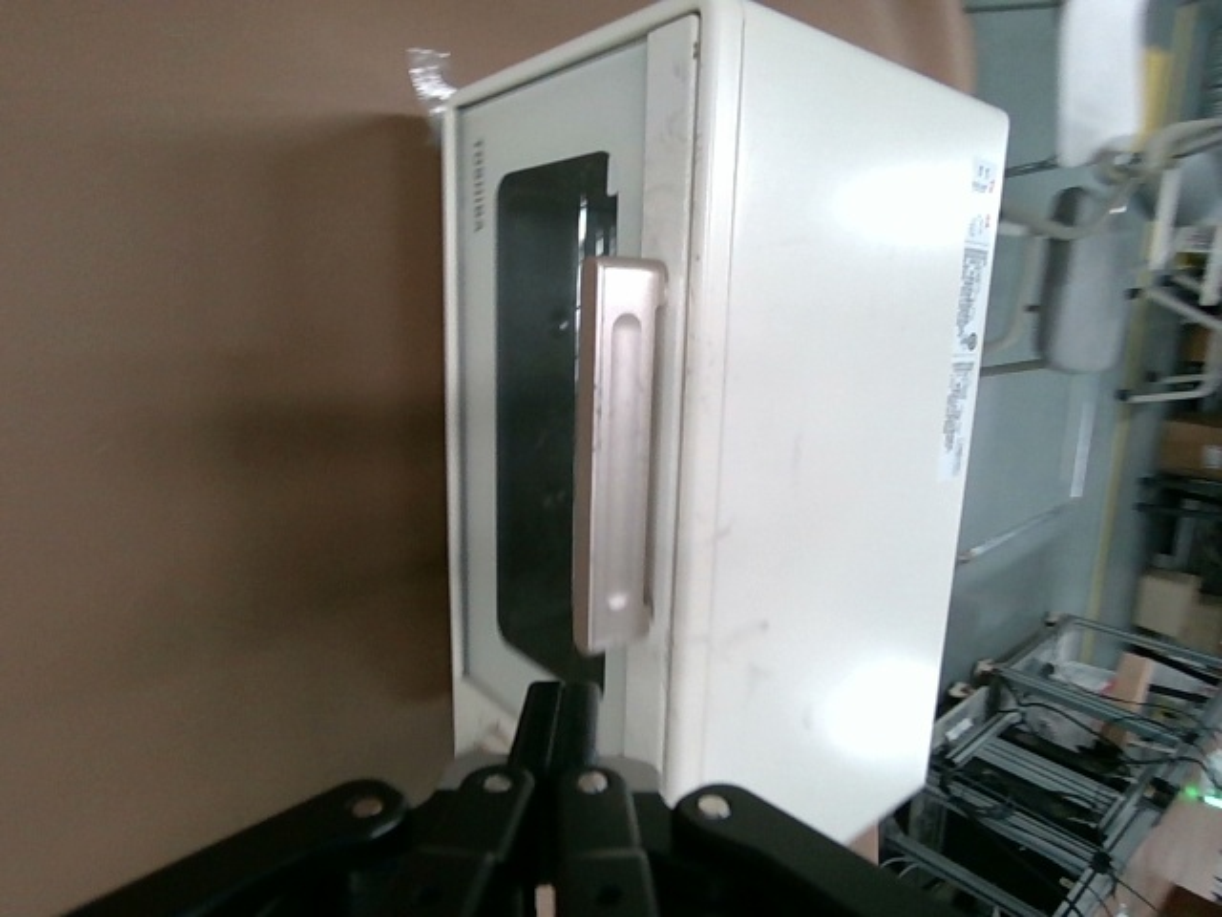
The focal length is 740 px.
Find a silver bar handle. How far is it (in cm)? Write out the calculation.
Location: (619, 447)
Opposite edges: (604, 651), (624, 258)
Span in the image = √((624 - 604)² + (651 - 258)²) = 394 px
Physical span ≈ 13.4 cm
Depth = focal length × physical span / span in the image = 740 × 13.4 / 394 = 25.2 cm
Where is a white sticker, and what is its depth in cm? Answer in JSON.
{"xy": [967, 314], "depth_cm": 35.0}
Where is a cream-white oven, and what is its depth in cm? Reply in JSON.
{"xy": [804, 421], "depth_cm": 28.0}
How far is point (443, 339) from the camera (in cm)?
40.3
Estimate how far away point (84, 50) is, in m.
0.285
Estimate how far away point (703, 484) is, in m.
0.251
